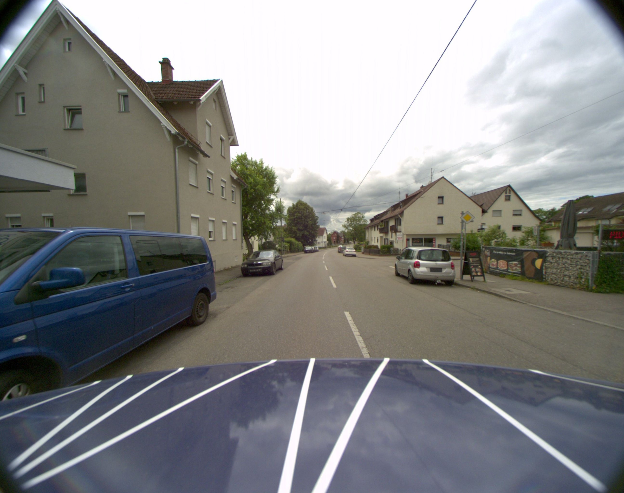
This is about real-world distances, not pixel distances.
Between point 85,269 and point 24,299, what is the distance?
121 centimetres

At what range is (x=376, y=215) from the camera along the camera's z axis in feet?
175

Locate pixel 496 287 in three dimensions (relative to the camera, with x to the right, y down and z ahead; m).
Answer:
(7.21, 1.52, 8.63)

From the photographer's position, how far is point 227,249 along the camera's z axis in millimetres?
16091

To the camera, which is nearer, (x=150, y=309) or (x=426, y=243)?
(x=150, y=309)

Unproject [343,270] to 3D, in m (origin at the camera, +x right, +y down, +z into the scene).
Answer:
(2.03, 1.47, 14.74)

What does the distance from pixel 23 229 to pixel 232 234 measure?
10.00 metres

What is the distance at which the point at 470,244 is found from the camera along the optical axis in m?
24.1

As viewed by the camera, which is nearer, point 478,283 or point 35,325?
point 35,325

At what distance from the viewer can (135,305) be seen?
2.97 metres

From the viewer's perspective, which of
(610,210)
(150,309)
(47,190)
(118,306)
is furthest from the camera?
(610,210)

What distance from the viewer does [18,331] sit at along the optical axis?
1.82 meters

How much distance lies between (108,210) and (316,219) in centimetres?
5955

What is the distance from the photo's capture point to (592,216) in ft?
152

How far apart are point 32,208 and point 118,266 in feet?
42.7

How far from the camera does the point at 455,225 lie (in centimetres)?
2977

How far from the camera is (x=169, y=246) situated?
396cm

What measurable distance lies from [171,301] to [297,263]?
1789cm

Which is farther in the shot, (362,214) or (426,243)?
(362,214)

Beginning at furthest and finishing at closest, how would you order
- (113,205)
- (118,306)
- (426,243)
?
(426,243) > (113,205) > (118,306)

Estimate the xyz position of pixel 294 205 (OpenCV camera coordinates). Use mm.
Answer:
(-5914, -13603, 68096)

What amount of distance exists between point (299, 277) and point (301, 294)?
4050mm

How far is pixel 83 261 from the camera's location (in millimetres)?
2883
